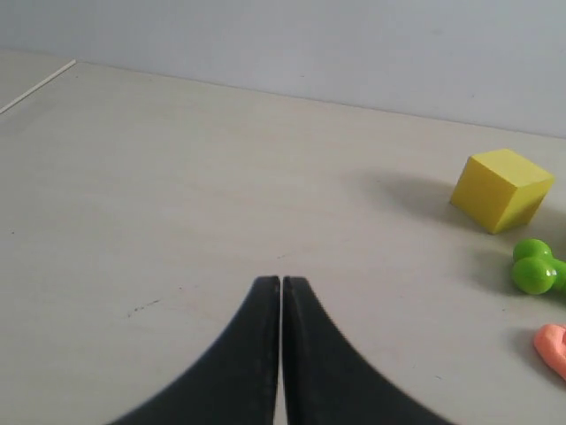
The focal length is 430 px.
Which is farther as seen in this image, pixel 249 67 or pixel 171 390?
pixel 249 67

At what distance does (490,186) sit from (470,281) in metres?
0.104

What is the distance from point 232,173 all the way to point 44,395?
0.271 m

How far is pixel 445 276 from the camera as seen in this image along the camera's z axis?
1.262 ft

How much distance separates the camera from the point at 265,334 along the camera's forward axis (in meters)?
0.086

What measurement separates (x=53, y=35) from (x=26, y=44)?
0.050 meters

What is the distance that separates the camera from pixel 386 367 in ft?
1.000

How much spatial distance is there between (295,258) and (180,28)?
16.11 inches

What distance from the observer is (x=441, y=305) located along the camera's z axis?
1.172 feet

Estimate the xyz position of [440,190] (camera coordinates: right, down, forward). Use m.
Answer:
(0.181, -0.002, 0.497)

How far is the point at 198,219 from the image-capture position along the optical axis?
40.6cm

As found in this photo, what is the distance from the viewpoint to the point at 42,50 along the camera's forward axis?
666mm

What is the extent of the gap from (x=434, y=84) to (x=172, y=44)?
385mm

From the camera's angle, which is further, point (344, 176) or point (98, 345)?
point (344, 176)

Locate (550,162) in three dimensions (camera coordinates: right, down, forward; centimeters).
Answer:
(36.0, -4.0, 58.8)

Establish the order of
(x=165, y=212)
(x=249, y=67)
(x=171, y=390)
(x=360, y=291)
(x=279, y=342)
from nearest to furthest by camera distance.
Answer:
1. (x=171, y=390)
2. (x=279, y=342)
3. (x=360, y=291)
4. (x=165, y=212)
5. (x=249, y=67)

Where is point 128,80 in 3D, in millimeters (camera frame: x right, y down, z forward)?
(-222, -164, 637)

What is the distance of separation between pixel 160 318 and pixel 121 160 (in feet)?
0.705

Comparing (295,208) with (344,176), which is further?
(344,176)

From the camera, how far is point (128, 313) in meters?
0.314

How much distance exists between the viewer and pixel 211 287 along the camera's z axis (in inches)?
13.49

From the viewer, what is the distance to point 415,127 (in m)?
0.625

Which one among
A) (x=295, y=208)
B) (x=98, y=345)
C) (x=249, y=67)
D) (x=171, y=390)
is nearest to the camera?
(x=171, y=390)
